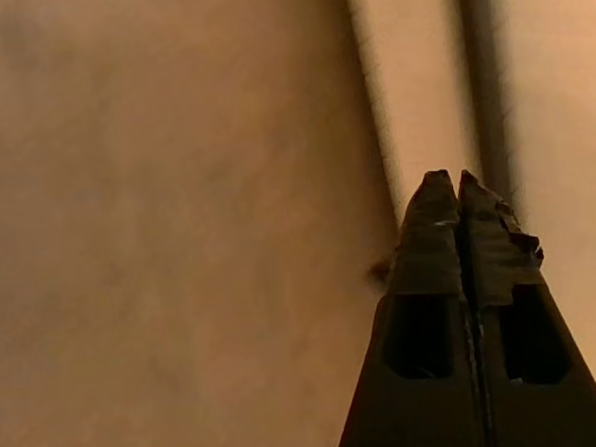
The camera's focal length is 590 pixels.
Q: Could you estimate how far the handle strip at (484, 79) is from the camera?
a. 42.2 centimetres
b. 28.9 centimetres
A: b. 28.9 centimetres
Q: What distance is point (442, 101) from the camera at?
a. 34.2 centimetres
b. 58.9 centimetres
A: a. 34.2 centimetres
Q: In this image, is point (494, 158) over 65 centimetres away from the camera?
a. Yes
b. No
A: b. No
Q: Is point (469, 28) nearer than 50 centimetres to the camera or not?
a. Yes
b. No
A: a. Yes
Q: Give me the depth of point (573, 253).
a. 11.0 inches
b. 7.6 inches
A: a. 11.0 inches
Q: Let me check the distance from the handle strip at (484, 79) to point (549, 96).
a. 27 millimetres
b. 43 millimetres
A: b. 43 millimetres
